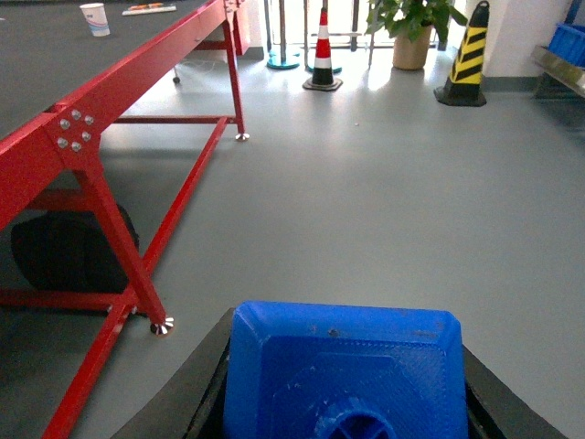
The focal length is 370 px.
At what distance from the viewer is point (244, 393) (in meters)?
0.07

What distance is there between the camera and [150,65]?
3.555ft

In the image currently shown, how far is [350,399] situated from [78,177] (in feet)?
2.95

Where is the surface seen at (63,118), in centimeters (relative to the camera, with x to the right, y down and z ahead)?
(-47.0, -22.0, 73.0)

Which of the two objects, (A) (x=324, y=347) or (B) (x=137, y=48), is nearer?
(A) (x=324, y=347)

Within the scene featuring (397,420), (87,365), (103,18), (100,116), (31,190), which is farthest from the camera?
(103,18)

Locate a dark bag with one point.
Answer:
(74, 251)

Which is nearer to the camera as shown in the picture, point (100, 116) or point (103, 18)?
point (100, 116)

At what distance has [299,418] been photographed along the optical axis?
2.46 inches

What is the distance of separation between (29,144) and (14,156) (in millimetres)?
43

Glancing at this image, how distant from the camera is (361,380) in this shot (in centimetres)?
6.4

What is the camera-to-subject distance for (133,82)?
39.38 inches

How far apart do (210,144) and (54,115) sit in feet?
4.31

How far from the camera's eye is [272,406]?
0.204 feet

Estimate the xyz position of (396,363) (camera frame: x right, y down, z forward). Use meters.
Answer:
(0.017, 0.024, 0.064)

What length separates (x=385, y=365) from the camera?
2.52 inches

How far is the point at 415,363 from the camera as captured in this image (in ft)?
0.21

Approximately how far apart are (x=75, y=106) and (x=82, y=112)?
0.03m
